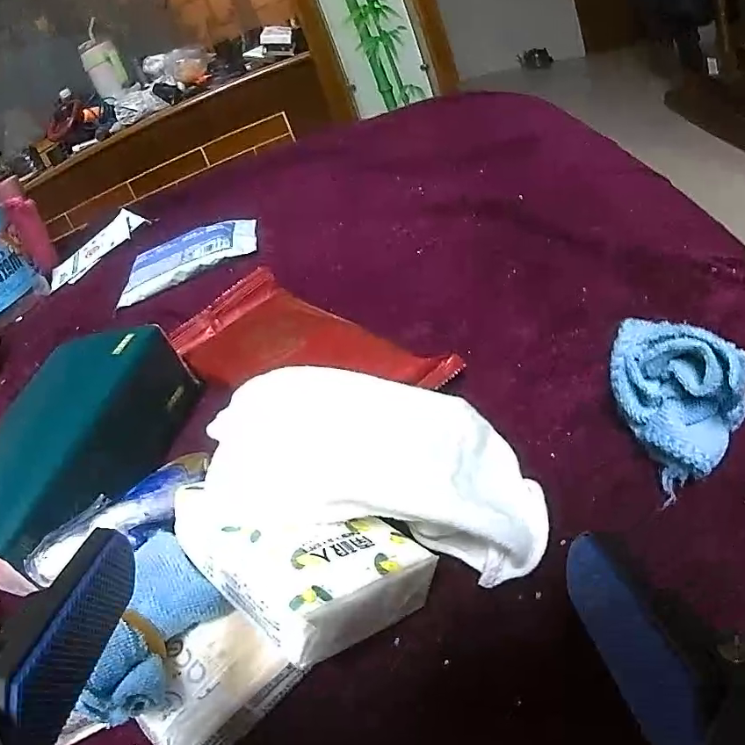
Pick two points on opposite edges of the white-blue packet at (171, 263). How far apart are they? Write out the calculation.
Actual size: about 12.8 cm
Endpoints: (125, 284), (257, 226)
Size in the image = sqrt((257 - 125)^2 + (284 - 226)^2) = 144 px
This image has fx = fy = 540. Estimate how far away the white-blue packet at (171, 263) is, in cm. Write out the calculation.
Depth = focal length * actual size / size in the image = 540 * 12.8 / 144 = 48.0 cm
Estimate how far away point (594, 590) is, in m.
0.091
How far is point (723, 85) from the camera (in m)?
2.012
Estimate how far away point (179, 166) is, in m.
1.150
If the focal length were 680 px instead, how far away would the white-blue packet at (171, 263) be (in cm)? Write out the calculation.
Depth = focal length * actual size / size in the image = 680 * 12.8 / 144 = 60.4 cm
